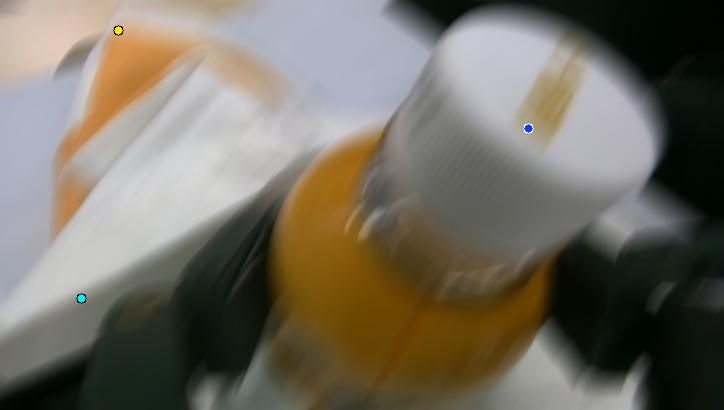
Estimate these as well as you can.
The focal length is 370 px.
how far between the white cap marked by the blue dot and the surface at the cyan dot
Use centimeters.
~10.6 centimeters

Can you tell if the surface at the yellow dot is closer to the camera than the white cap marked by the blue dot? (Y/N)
N

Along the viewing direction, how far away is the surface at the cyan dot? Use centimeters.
~9.1 centimeters

